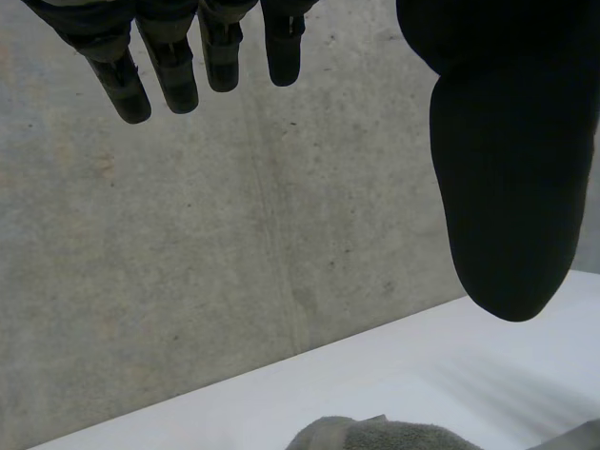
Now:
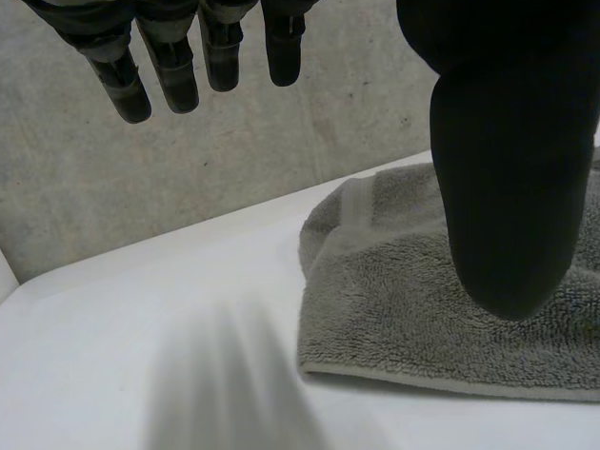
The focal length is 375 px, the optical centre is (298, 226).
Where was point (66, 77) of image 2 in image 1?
[36, 255]
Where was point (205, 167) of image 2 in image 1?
[175, 341]
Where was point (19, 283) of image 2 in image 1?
out of view
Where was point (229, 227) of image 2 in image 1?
[192, 422]
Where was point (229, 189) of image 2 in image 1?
[199, 363]
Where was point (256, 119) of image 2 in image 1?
[233, 290]
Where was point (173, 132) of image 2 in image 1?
[144, 306]
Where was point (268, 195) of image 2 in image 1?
[241, 368]
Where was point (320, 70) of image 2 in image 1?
[301, 241]
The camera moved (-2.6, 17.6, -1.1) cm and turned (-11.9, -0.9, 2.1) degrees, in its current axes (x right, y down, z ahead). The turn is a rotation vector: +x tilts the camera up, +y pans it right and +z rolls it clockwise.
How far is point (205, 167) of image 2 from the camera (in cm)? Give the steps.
In image 1: (175, 341)
Lens distortion: small
With the camera's turn undone = (175, 341) rotated by (11.9, 0.9, -2.1) degrees = (189, 264)
Disparity in y = 264 - 167 = 97 px
Pixels from centre = 264 - 226 = 38 px
Depth = (focal length * move down - pixels from centre * move ahead) / disparity = (375 * 17.6 - 38 * (-1.1)) / 97 = (6600 - (-41.8)) / 97 = 6641.8 / 97 = 68.5 cm
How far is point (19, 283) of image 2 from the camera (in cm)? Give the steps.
In image 1: out of view, so can't triangulate
Depth ≈ 62.3 cm
